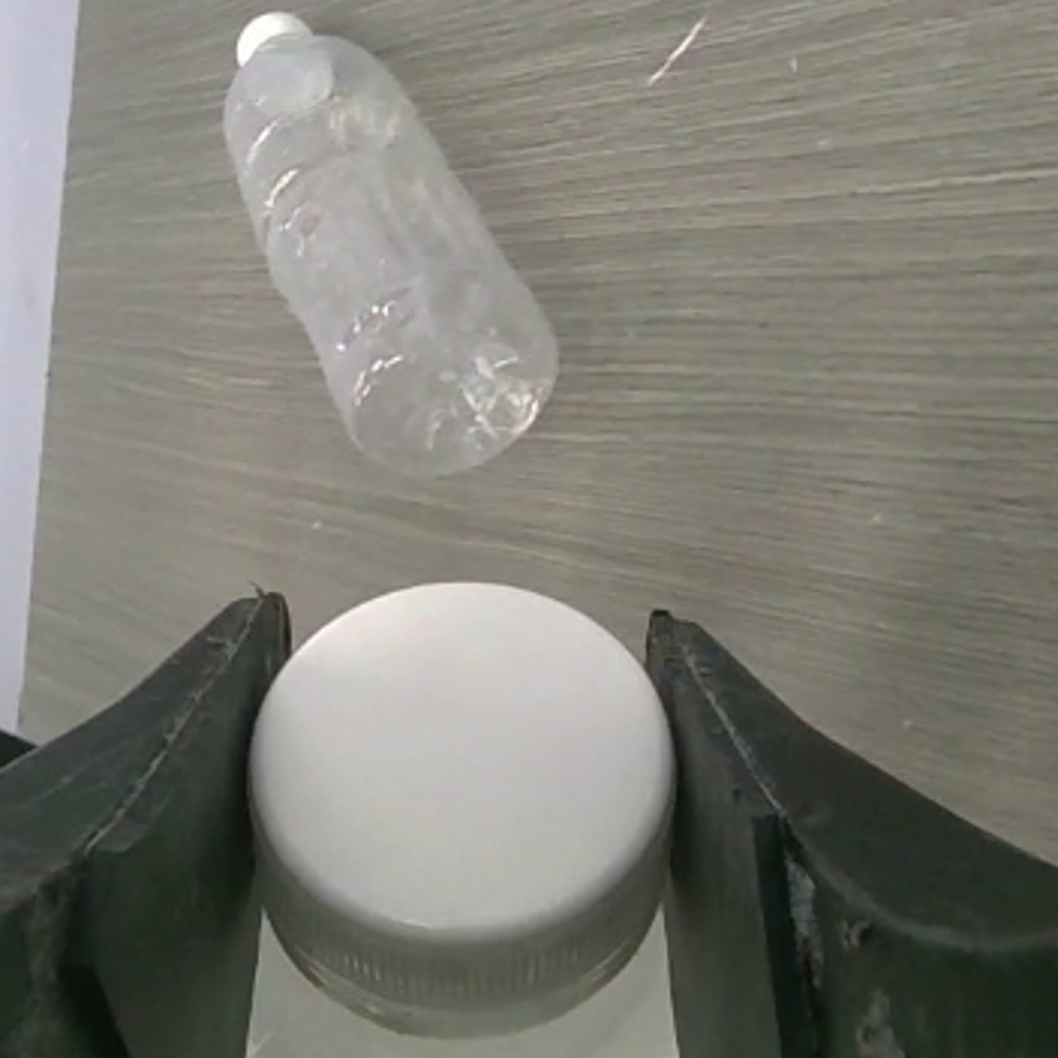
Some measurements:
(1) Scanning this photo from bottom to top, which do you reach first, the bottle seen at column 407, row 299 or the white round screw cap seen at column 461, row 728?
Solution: The white round screw cap
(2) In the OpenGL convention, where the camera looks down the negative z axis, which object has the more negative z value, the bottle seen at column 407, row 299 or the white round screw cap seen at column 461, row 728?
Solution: The bottle
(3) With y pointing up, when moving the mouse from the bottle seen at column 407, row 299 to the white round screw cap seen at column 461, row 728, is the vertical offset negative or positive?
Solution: Negative
